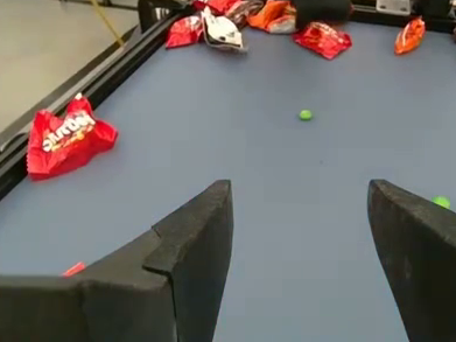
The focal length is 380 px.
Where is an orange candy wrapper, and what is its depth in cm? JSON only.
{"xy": [409, 36], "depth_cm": 51.2}
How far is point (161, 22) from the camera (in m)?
0.539
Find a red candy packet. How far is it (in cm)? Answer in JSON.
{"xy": [72, 138], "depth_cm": 33.1}
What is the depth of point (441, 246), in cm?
6.9
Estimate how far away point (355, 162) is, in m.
0.351
